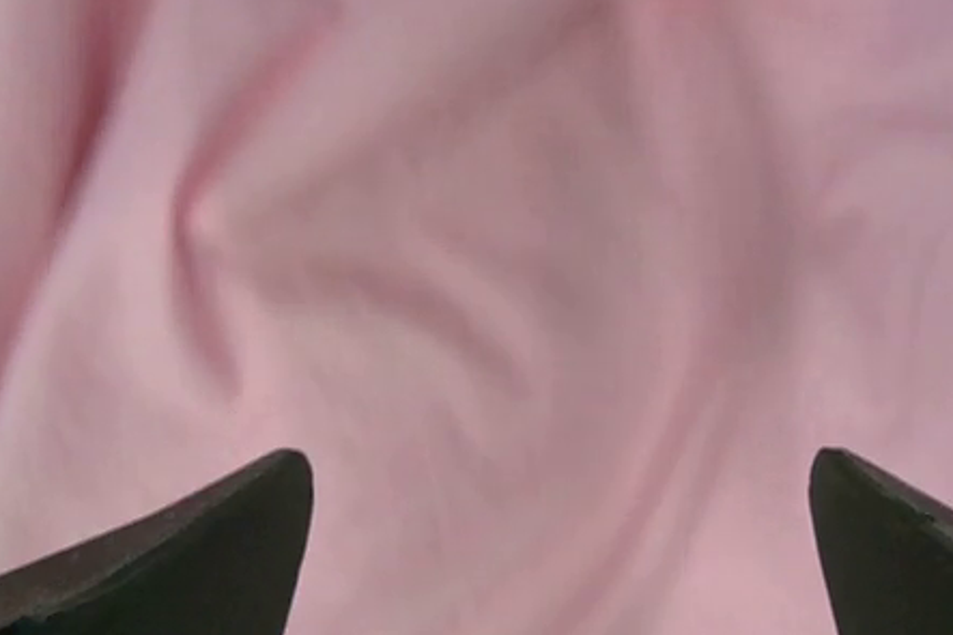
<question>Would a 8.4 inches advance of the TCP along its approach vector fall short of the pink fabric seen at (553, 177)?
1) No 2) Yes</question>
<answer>1</answer>
